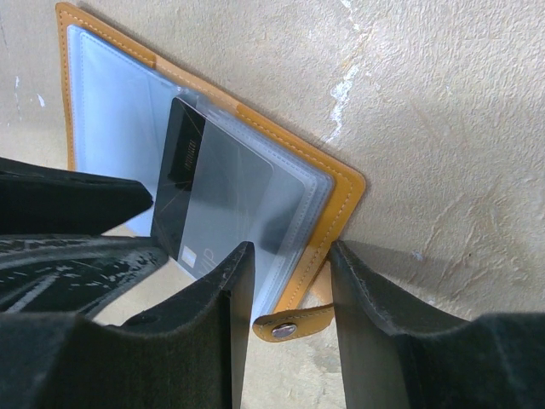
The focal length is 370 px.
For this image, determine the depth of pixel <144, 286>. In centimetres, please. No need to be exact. 25 cm
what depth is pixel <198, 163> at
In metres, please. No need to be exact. 0.16 m
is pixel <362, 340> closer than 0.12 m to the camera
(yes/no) yes
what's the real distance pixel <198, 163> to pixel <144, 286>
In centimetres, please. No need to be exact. 13 cm
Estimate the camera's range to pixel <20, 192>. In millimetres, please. 142 mm
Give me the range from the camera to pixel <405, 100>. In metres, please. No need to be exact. 0.11 m
